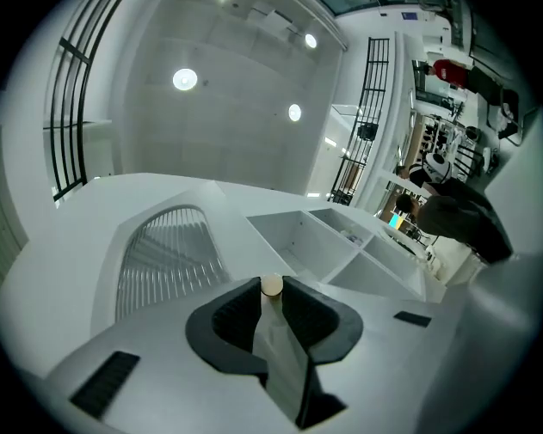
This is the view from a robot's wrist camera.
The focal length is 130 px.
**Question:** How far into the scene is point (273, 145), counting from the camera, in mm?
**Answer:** Somewhere near 4571 mm.

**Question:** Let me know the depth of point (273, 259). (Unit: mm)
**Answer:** The camera is 142 mm from point (273, 259).

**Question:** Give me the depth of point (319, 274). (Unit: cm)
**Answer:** It's roughly 59.6 cm from the lens.

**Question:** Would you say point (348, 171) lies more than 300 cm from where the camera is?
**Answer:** Yes.

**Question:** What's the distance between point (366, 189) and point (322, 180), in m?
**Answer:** Around 2.730 m, point to point.

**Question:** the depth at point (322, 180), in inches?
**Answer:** Estimated at 236.2 in.

